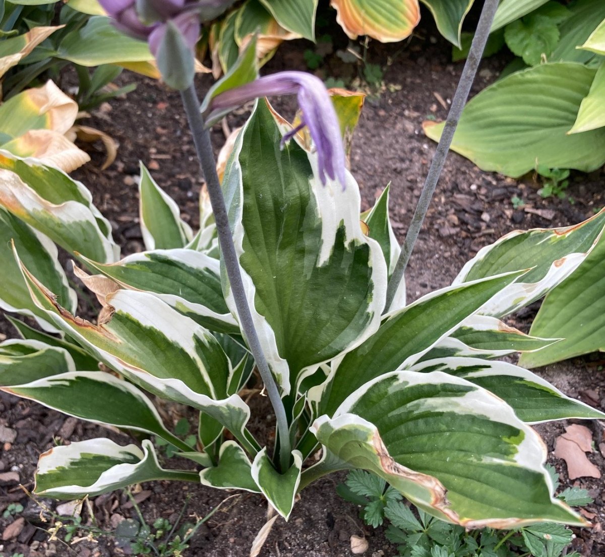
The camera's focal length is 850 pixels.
* **the variegated hosta leaf at pixel (300, 252) - width:** 9.9 cm
* **the purple hosta flower at pixel (308, 108)–the green weed seedling at pixel (178, 433) distance:** 41.4 cm
* **longest extent of the variegated hosta leaf at pixel (300, 252):** 16.6 cm
* **required jaw opening for the green weed seedling at pixel (178, 433):** 2.9 cm
